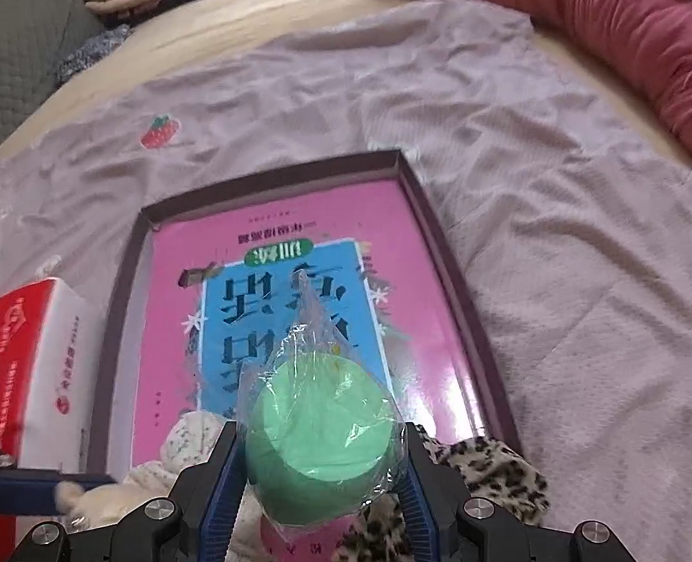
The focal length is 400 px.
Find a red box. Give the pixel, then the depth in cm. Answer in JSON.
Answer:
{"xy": [27, 365], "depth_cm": 16.3}

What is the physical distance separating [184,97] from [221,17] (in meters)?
0.68

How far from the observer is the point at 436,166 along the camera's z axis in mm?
329

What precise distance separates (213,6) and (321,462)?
156.6 cm

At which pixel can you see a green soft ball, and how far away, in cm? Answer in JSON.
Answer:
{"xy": [317, 442], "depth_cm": 9.2}

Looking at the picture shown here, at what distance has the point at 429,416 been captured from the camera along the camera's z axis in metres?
0.20

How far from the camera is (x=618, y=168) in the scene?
27.8 centimetres

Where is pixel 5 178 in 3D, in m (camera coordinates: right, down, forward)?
(-0.635, -0.222, 0.533)

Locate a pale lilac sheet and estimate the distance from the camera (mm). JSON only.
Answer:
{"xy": [589, 275], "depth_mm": 236}

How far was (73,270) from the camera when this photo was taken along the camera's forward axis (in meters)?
0.33

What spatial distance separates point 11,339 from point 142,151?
0.34 m

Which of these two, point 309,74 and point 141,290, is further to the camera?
point 309,74

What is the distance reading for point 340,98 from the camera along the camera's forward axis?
0.43m

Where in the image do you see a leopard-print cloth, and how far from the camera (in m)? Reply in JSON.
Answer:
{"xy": [395, 539], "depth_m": 0.125}

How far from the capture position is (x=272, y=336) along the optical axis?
0.25 meters

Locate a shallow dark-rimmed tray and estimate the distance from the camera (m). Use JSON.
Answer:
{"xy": [434, 223], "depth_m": 0.262}

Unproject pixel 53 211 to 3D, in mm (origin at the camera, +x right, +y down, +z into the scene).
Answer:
(-381, -105, 418)

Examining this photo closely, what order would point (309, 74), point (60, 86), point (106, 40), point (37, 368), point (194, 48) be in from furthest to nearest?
point (106, 40), point (60, 86), point (194, 48), point (309, 74), point (37, 368)

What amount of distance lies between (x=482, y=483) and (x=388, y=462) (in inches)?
2.76

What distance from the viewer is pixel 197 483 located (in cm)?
8.1

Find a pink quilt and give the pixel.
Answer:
(685, 49)

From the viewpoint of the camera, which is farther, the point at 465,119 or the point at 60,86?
the point at 60,86

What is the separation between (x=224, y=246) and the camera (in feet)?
0.99
